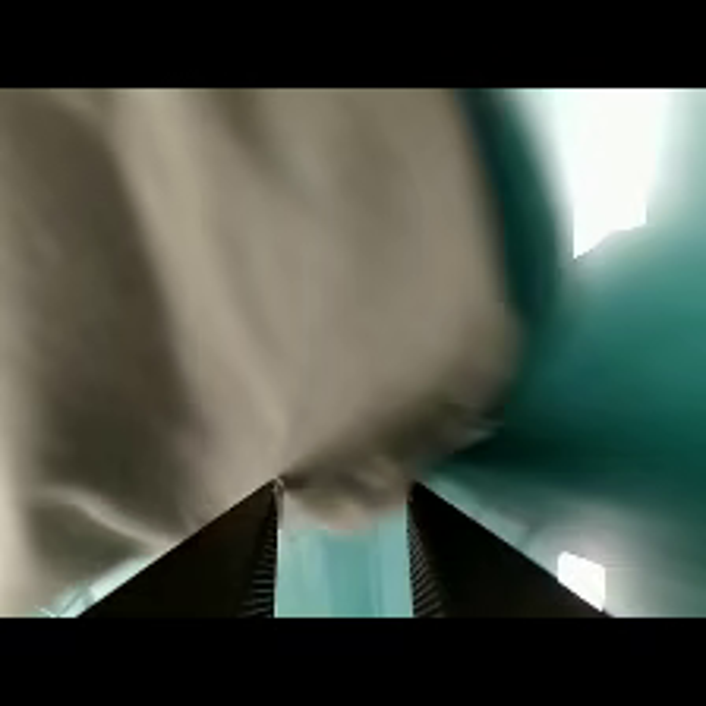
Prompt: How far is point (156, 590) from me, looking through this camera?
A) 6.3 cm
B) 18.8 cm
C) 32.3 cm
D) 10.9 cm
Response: D)

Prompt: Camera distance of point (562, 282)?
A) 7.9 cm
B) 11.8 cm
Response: B)

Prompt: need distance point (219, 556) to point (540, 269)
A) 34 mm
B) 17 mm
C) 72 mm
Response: C)

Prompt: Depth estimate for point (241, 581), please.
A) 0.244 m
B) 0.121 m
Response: B)

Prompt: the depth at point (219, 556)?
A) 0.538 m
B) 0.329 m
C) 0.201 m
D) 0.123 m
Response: D)

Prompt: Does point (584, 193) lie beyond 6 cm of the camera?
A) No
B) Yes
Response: B)

